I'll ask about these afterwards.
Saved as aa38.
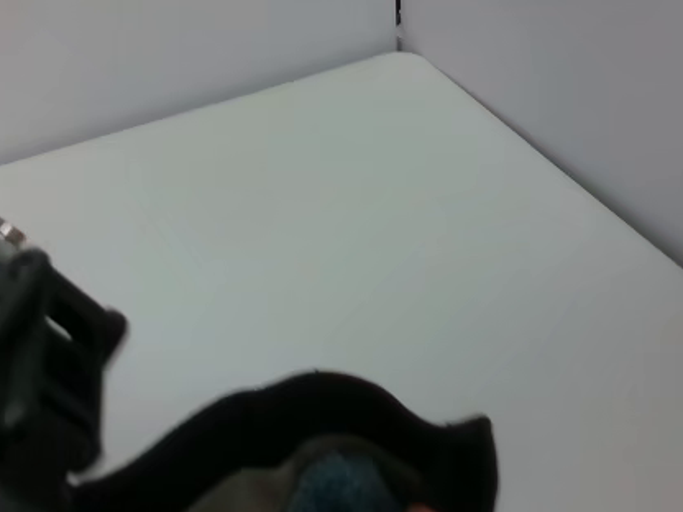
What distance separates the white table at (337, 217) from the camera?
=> 694 mm
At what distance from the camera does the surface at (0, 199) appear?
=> 740 mm
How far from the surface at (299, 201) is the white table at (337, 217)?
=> 35 mm
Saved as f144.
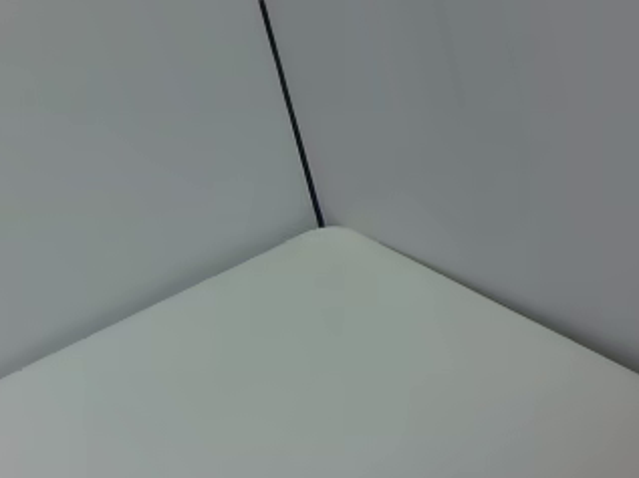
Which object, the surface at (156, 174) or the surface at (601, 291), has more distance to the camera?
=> the surface at (156, 174)
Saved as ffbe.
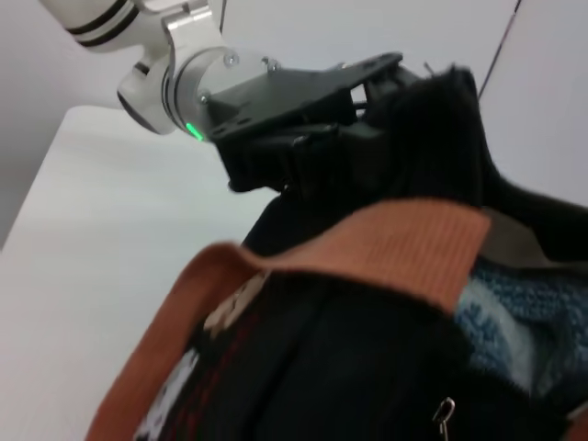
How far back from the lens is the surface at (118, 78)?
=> 759 mm
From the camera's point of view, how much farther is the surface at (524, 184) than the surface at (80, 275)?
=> 256 mm
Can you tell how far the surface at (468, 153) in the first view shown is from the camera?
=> 746 mm
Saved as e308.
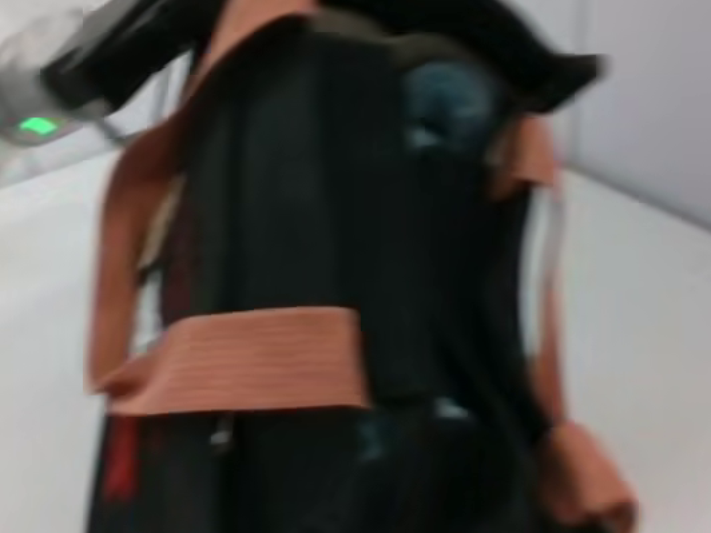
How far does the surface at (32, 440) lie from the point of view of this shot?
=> 537 mm
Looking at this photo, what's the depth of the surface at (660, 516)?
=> 428 mm
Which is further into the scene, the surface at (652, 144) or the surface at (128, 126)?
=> the surface at (128, 126)
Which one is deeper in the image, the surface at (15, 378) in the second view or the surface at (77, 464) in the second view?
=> the surface at (15, 378) in the second view
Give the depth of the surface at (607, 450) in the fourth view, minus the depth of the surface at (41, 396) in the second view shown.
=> -362 mm
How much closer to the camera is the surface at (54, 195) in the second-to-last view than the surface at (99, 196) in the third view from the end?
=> 290 mm
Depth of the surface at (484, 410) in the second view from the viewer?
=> 703 mm
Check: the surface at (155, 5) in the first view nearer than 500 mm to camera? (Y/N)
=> N
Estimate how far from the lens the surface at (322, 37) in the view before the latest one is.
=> 775 mm
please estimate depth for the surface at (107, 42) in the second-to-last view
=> 366 mm
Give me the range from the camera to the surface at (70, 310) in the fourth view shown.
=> 663 mm
